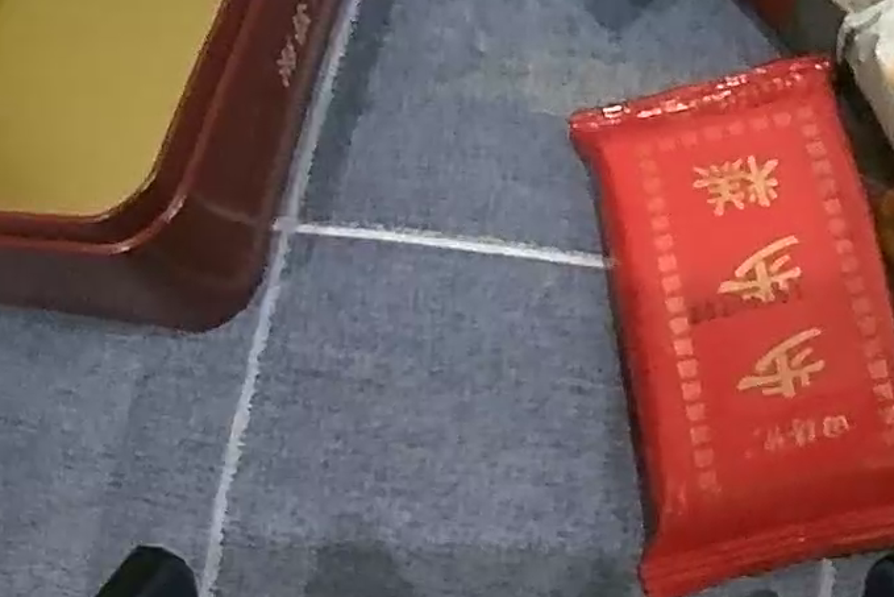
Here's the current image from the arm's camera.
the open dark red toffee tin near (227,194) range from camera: 151 millimeters.
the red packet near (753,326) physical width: 55 millimeters.
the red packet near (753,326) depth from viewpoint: 152 millimeters.
